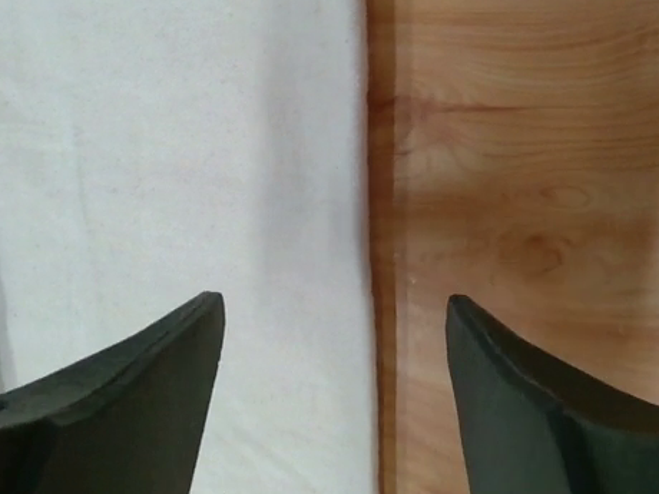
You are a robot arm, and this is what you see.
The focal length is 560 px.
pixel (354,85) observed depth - 160 millimeters
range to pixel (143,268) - 219 millimeters
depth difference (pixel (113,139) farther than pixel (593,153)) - 70 millimeters
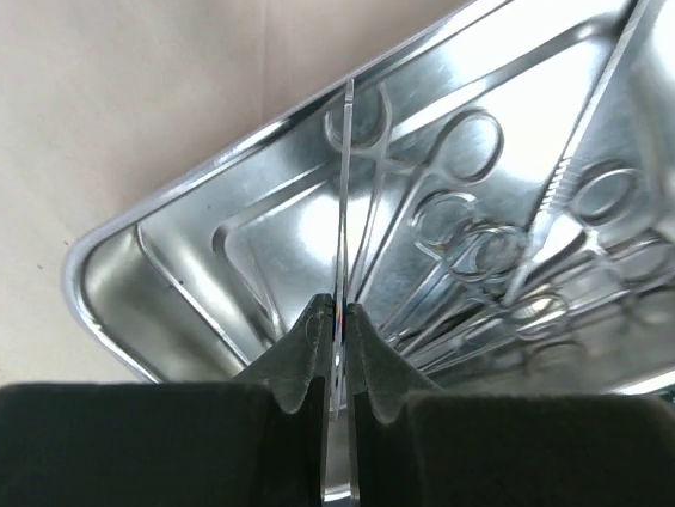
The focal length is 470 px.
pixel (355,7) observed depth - 150 millimeters
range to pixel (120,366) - 233 millimeters
